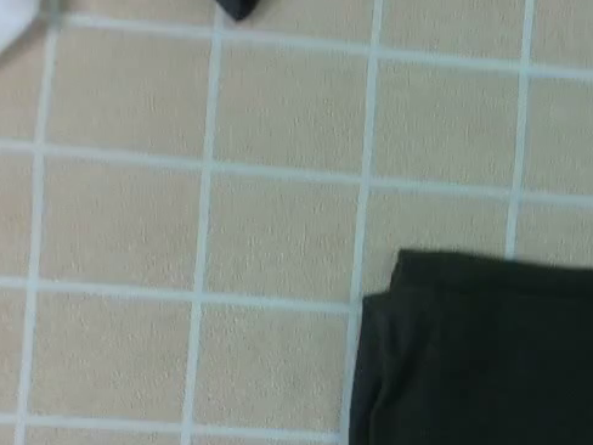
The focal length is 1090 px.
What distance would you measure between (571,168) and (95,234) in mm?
148

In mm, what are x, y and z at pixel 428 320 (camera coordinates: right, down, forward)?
(40, 30, 335)

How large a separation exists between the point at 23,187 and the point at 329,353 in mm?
103

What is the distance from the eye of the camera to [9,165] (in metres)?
0.338

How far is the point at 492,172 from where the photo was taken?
0.342 meters

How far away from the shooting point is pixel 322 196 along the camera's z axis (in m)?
0.341

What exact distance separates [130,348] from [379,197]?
0.290 ft

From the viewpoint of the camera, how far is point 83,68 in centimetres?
33.9

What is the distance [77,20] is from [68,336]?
0.309ft

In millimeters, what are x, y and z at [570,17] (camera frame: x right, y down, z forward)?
(86, -65, 344)

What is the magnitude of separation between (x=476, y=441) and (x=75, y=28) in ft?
0.571

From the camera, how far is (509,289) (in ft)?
1.105

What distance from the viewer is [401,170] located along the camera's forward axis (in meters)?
0.341

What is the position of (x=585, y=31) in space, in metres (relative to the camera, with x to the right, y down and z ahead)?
(0.091, -0.061, 0.344)

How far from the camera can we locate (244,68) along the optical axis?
341mm

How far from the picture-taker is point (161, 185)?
0.339 meters

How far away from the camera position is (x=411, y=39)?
34.2cm

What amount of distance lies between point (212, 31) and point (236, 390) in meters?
0.110
